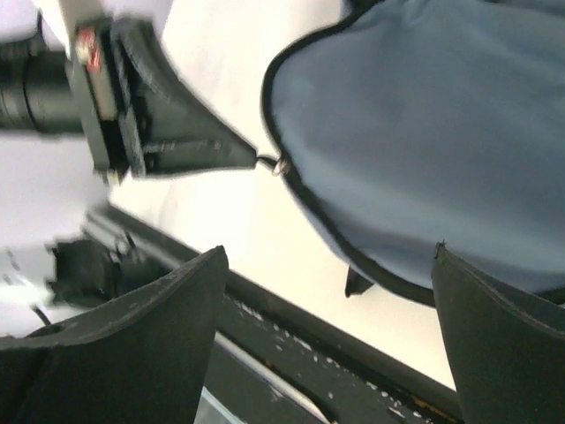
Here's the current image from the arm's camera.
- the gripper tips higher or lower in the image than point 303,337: higher
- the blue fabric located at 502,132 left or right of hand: right
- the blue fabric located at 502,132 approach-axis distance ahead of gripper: 0.12 metres
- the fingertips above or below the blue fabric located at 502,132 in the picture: below
